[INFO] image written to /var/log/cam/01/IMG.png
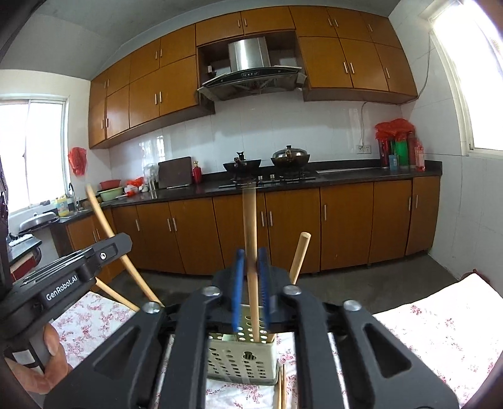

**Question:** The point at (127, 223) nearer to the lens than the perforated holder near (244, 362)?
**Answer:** no

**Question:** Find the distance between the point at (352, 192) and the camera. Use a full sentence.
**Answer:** In camera coordinates, the point at (352, 192) has a depth of 123 centimetres.

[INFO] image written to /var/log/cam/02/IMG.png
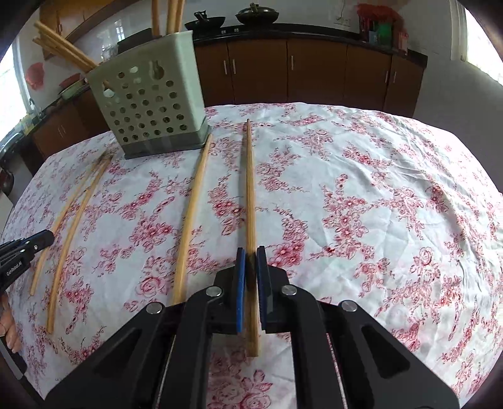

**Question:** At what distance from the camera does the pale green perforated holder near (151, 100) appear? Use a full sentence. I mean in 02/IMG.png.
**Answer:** The distance between the lens and the pale green perforated holder near (151, 100) is 18 centimetres.

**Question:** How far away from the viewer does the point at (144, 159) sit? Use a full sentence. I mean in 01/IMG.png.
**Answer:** The distance from the camera to the point at (144, 159) is 206 centimetres.

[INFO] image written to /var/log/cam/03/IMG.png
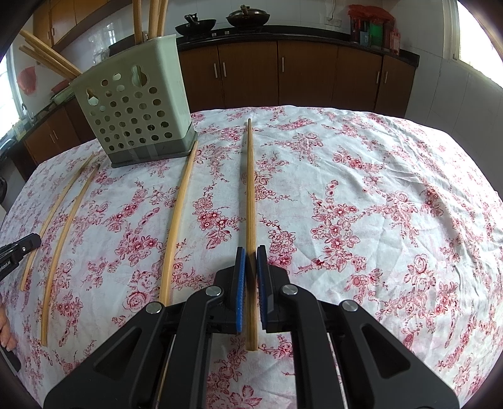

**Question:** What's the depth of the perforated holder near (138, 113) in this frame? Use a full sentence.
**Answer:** In this image, the depth of the perforated holder near (138, 113) is roughly 17 centimetres.

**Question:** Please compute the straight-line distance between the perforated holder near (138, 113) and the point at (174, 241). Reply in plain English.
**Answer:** Straight-line distance, the perforated holder near (138, 113) to the point at (174, 241): 15 centimetres.

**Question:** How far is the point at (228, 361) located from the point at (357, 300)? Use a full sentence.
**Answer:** The actual distance between the point at (228, 361) and the point at (357, 300) is close to 9 centimetres.

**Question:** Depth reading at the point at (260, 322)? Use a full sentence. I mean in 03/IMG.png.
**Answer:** The picture puts the point at (260, 322) at a depth of 10 centimetres.

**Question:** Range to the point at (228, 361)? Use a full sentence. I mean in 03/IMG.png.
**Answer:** By my estimate, the point at (228, 361) is 9 centimetres from the camera.

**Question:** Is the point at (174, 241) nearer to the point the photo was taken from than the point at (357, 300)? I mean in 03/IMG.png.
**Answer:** no

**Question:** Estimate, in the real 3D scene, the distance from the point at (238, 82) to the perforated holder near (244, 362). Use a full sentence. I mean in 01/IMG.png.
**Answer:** As the crow flies, the point at (238, 82) to the perforated holder near (244, 362) is 163 centimetres.

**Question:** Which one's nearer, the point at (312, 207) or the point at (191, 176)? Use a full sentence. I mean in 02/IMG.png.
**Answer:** Of the point at (191, 176) and the point at (312, 207), the one nearer the lens is the point at (312, 207).

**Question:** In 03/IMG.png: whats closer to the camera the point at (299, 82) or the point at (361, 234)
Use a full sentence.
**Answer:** Between the point at (299, 82) and the point at (361, 234), the one that comes first in depth is the point at (361, 234).

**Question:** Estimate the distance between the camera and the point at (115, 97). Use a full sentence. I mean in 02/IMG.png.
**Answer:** The distance between the lens and the point at (115, 97) is 16 centimetres.

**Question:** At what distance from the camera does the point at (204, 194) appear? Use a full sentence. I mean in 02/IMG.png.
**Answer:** From where the picture was taken, the point at (204, 194) is about 18 centimetres away.

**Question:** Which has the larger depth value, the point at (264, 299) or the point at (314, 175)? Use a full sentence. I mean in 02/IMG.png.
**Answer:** For the point at (264, 299) versus the point at (314, 175), the deeper object is the point at (314, 175).

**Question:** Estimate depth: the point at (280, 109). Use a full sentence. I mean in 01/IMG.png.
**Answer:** Measured from the camera, the point at (280, 109) is 171 centimetres away.

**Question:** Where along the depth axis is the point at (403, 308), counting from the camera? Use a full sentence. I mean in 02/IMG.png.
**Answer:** From the lens, the point at (403, 308) is about 9 centimetres away.

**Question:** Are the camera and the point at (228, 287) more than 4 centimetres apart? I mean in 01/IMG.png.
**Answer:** yes

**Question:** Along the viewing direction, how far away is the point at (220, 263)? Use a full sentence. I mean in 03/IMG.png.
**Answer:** Looking through the camera, the point at (220, 263) is about 13 centimetres away.

